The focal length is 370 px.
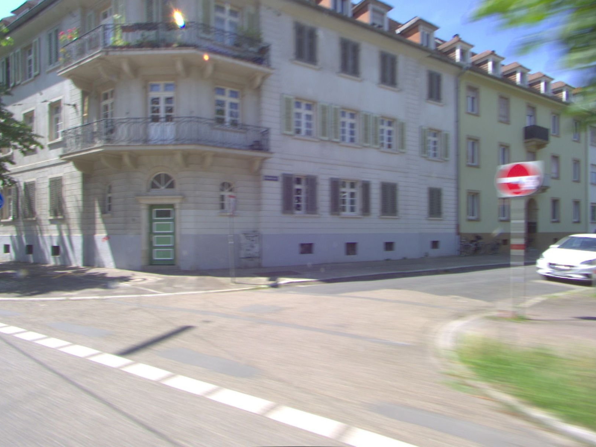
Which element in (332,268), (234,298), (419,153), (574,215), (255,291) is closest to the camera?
(234,298)

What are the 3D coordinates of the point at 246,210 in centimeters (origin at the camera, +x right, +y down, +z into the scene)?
(-215, -52, 1520)

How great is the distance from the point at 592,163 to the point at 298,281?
33012 mm

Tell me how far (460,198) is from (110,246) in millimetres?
19284

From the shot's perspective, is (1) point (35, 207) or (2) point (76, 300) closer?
(2) point (76, 300)

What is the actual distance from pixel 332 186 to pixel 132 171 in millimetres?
8544

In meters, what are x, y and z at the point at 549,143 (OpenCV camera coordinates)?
(18.37, -5.59, 26.78)

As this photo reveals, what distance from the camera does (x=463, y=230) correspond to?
2266 cm

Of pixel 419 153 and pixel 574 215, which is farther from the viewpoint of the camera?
pixel 574 215

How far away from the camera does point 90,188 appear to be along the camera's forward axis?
15.6 metres

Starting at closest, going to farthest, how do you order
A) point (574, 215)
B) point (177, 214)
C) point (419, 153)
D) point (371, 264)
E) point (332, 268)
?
point (177, 214), point (332, 268), point (371, 264), point (419, 153), point (574, 215)

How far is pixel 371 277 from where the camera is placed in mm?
13553

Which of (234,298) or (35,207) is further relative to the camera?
(35,207)

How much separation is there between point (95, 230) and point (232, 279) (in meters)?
7.16

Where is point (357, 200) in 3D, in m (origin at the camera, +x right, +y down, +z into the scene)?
(2.96, -1.09, 18.23)

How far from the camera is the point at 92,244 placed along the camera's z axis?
50.8 feet

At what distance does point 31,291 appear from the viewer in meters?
10.5

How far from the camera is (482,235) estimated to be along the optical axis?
23.6m

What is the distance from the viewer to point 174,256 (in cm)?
1434

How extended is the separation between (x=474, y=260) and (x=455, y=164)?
238 inches

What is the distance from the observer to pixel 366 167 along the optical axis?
60.0 ft

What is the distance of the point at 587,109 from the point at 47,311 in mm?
9405

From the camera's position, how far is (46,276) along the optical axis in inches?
506
